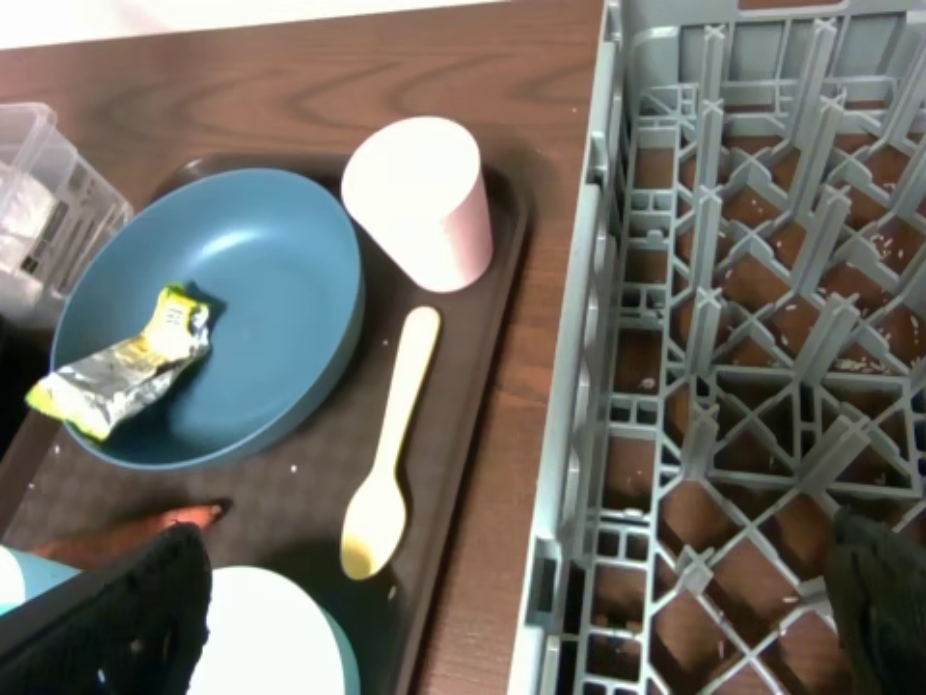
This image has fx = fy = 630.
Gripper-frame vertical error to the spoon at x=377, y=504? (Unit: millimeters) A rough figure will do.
The gripper should go 147 mm down.
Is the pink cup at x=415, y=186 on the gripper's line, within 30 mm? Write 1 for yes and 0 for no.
0
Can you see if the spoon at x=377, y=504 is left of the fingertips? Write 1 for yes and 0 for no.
1
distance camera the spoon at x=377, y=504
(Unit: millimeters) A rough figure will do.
The depth is 336 mm.
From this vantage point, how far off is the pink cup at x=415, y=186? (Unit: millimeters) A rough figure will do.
It's roughly 346 mm from the lens.
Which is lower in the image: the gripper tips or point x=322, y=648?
In the image, point x=322, y=648 appears lower than the gripper tips.
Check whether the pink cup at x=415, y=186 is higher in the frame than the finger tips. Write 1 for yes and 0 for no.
1.
